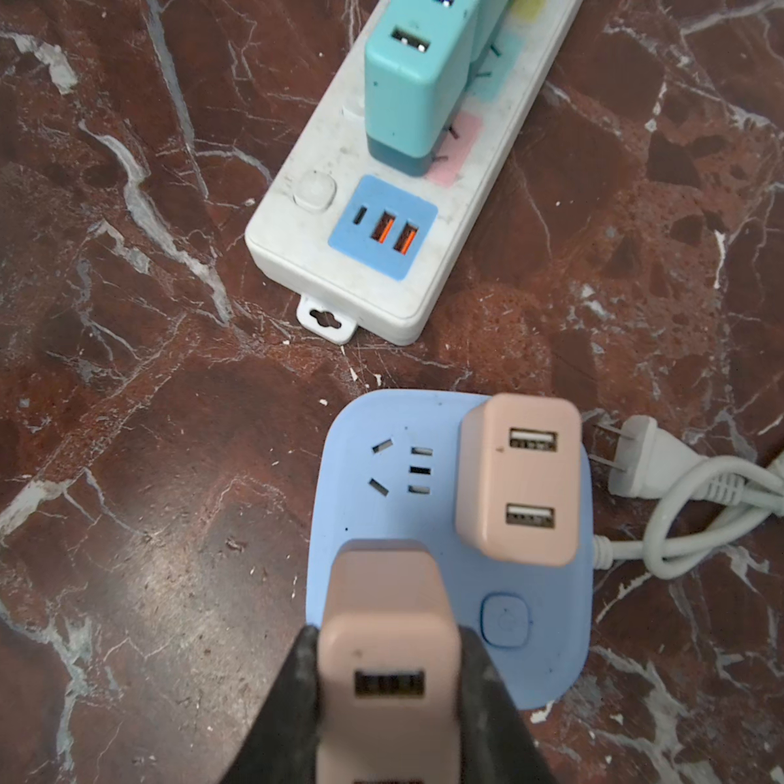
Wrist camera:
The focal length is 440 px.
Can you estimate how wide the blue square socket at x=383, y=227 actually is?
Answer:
34 mm
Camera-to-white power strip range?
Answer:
172 mm
